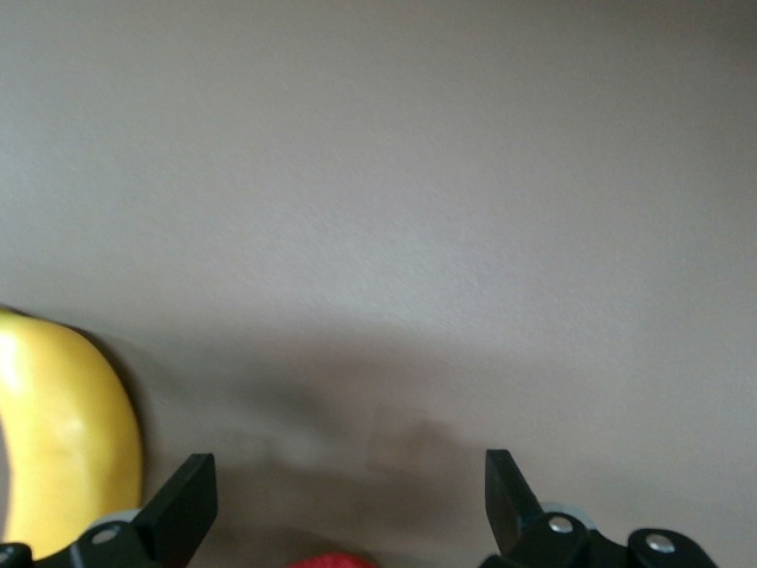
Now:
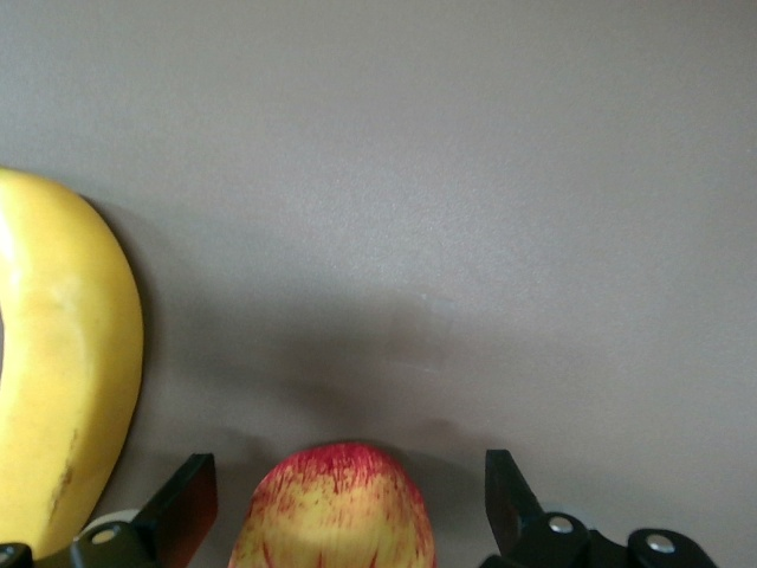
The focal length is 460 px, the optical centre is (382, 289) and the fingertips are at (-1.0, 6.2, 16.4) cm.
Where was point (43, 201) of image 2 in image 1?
[50, 352]
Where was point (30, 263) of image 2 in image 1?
[38, 413]
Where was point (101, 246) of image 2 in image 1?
[101, 389]
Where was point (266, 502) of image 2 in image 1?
out of view
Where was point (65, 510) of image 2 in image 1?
out of view
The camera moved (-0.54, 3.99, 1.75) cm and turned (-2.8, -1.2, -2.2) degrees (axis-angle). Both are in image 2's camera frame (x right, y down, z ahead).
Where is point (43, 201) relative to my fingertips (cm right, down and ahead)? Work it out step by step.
Same point in image 1: (50, 352)
Lens distortion: small
Corrected for the turn = (50, 352) rotated by (2.8, 1.2, 2.2) degrees = (64, 316)
Disparity in y = 316 − 201 = 115 px
Pixels from centre = 316 − 289 = 27 px
Depth = (focal length × move down − pixels from centre × move ahead) / disparity = (460 × 3.99 − 27 × 1.75) / 115 = (1835.4 − 47.25) / 115 = 1788.15 / 115 = 15.5 cm
Right of the camera = (x − centre x) × depth / focal length = (43 − 382) × 15.5 / 460 = -11.4 cm
Down from the camera = (y − centre y) × depth / focal length = (201 − 289) × 15.5 / 460 = -3.0 cm
From the fingertips = (right, down, depth) − fingertips = (-11.4, -3.0, 15.5) − (-1.0, 6.2, 16.4) = (-10.4, -9.2, -0.9) cm
Is that point where the fingertips would close? no
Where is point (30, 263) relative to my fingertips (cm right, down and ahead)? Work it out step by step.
Same point in image 1: (38, 413)
Lens distortion: small
Corrected for the turn = (38, 413) rotated by (2.8, 1.2, 2.2) degrees = (53, 375)
Disparity in y = 375 − 263 = 112 px
Pixels from centre = 375 − 289 = 86 px
Depth = (focal length × move down − pixels from centre × move ahead) / disparity = (460 × 3.99 − 86 × 1.75) / 112 = (1835.4 − 150.5) / 112 = 1684.9 / 112 = 15.0 cm
Right of the camera ≈ -11.6 cm
Down from the camera ≈ -0.9 cm
From the fingertips = (right, down, depth) − fingertips = (-11.6, -0.9, 15.0) − (-1.0, 6.2, 16.4) = (-10.6, -7.1, -1.4) cm
Is that point where the fingertips would close? no
